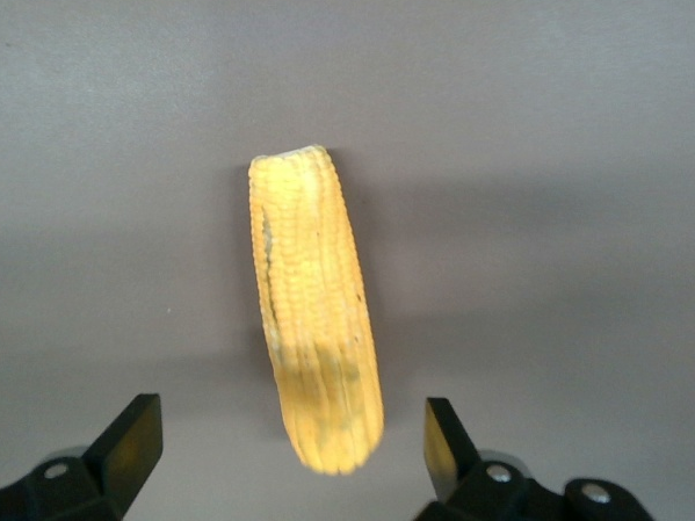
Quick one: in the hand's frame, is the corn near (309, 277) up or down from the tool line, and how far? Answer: up: 4.2 centimetres
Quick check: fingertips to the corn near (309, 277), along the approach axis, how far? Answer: 3.3 centimetres
